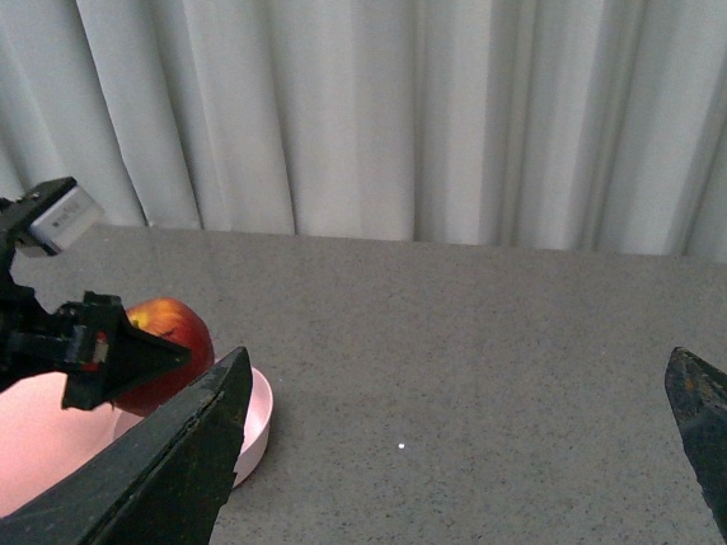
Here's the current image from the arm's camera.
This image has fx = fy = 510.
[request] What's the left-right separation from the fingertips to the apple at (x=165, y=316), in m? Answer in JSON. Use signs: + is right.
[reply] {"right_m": -0.174}
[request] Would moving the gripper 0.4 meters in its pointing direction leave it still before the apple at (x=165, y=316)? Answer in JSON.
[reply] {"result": false}
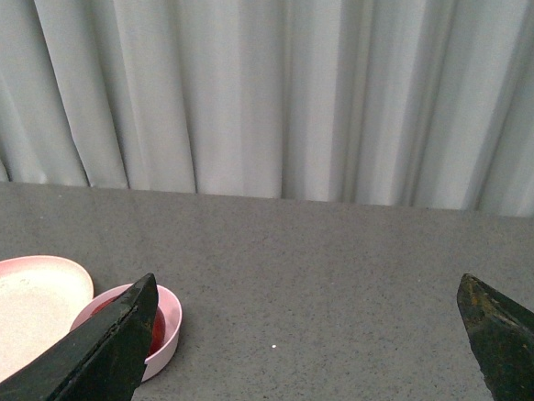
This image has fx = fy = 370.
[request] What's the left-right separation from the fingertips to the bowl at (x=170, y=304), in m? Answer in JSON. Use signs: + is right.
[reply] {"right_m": -0.129}
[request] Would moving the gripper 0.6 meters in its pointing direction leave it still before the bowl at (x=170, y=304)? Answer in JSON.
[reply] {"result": false}
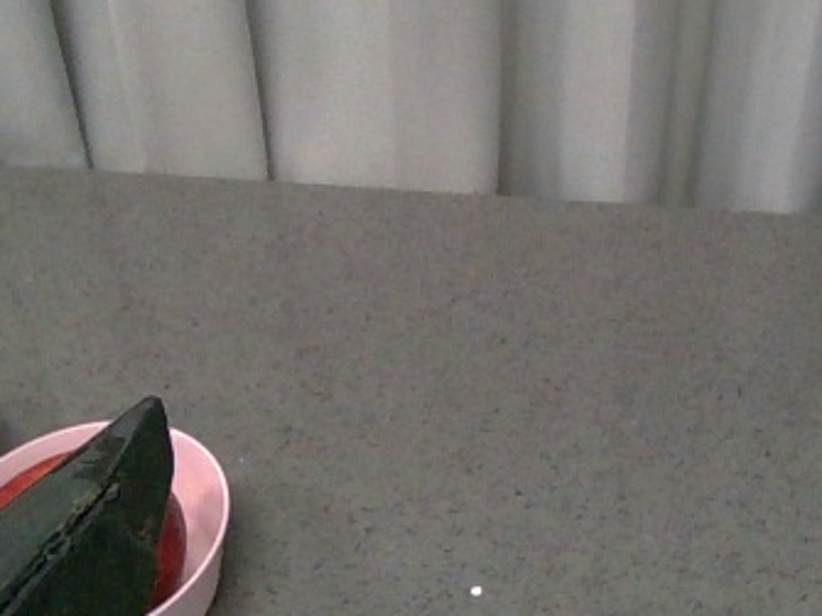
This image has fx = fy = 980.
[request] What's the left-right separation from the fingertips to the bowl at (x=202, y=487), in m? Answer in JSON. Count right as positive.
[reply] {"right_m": -0.127}
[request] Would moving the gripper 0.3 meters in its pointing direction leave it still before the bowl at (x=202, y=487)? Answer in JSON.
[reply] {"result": false}
